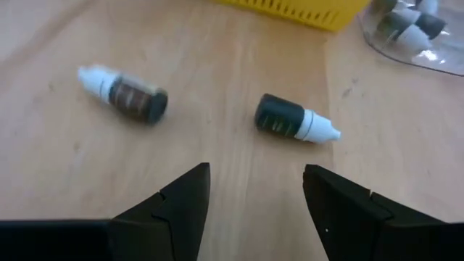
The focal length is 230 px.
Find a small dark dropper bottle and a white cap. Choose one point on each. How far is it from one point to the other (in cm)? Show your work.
Small dark dropper bottle: pixel (139, 100), depth ~ 11.4 cm
White cap: pixel (317, 131), depth ~ 13.0 cm
Difference across the image ~ 9.4 cm
Depth difference = 13.0 - 11.4 = 1.6 cm
Total distance = sqrt(difference across the image**2 + depth difference**2) = sqrt(9.4**2 + 1.6**2) = 9.5 cm
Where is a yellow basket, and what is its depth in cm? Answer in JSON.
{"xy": [324, 14], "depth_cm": 20.1}
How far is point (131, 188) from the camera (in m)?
0.105
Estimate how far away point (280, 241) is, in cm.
10.4
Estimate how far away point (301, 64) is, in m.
0.182
